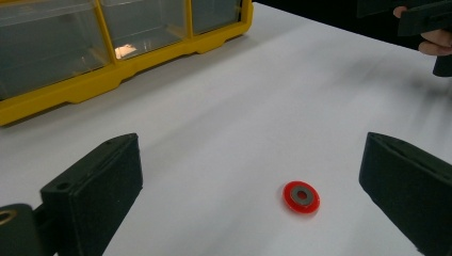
To pick up the red disc near x=300, y=195, how wide is it across? Measure in mm. No need to be exact.
roughly 29 mm
What is the depth value of the red disc near x=300, y=195? Measure in mm. No need to be exact.
roughly 188 mm
